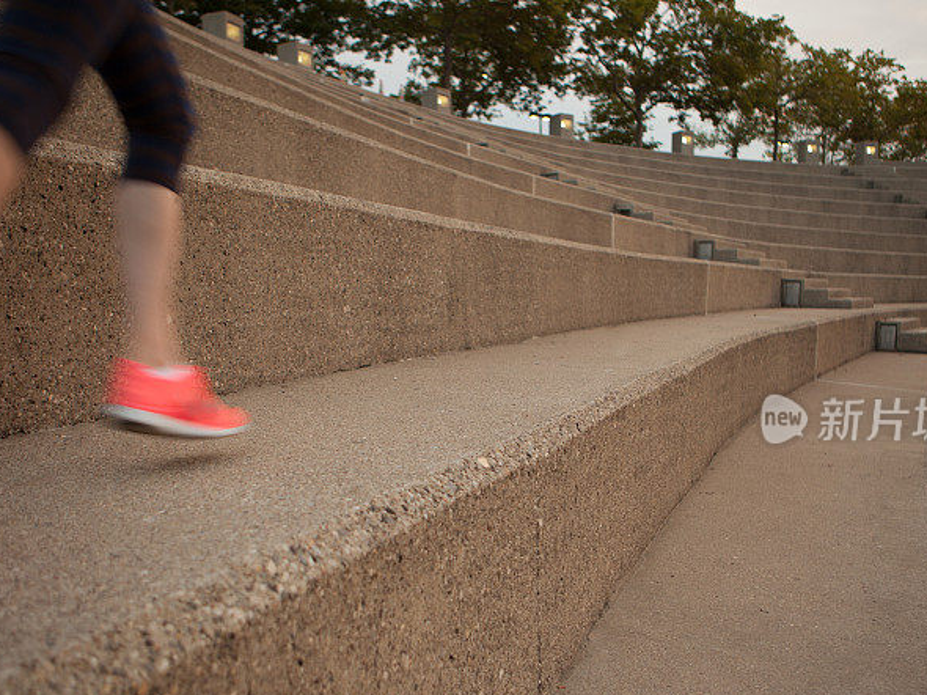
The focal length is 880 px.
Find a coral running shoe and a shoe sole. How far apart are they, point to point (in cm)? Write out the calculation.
Coral running shoe: at (170, 403), depth ≈ 159.7 cm
Shoe sole: at (164, 423), depth ≈ 156.8 cm
Offset across the image ≈ 3.7 cm
Depth offset = 159.7 − 156.8 = 2.9 cm
Straight-line distance = √(offset across the image² + depth offset²) = √(3.7² + 2.9²) = 4.7 cm
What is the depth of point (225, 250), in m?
2.164
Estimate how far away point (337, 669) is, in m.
1.246
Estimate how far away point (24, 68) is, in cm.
123.1
